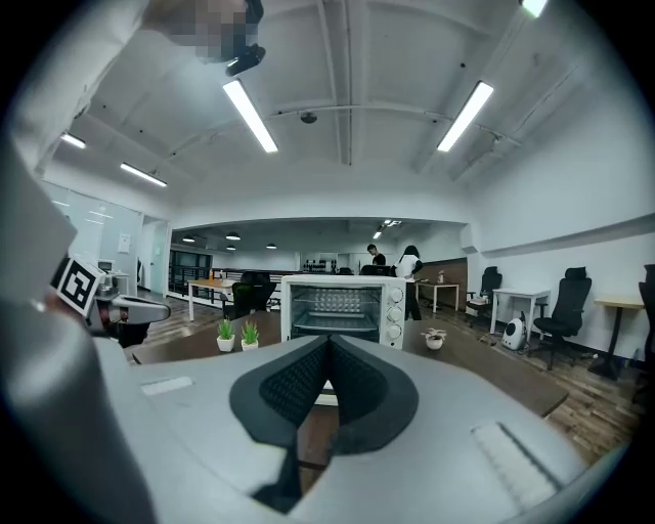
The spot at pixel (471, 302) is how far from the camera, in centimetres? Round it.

257 centimetres

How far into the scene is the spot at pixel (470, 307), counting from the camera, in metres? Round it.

2.49 metres

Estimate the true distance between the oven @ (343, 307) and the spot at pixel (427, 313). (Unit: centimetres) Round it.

384 centimetres

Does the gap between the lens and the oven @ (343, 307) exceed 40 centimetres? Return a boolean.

true

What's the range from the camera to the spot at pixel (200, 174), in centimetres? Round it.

314 centimetres

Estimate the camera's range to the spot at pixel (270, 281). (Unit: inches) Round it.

67 inches

